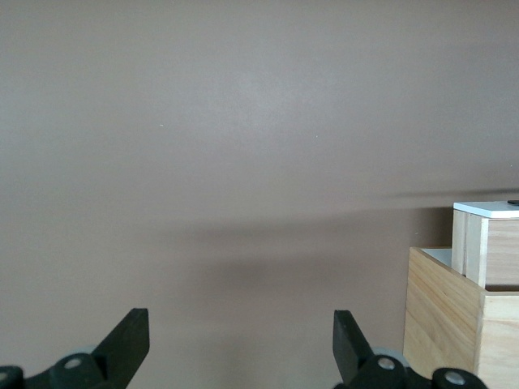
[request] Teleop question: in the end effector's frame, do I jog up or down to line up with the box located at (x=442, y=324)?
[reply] down
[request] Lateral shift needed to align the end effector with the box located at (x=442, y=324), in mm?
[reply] right: 283 millimeters
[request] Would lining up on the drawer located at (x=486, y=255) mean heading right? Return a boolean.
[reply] true
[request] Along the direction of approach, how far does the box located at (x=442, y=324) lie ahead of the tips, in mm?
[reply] 296 millimeters
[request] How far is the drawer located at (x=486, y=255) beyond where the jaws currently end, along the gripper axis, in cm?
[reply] 24 centimeters
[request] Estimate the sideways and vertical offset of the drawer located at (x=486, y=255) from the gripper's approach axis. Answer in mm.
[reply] right: 302 millimeters / down: 34 millimeters
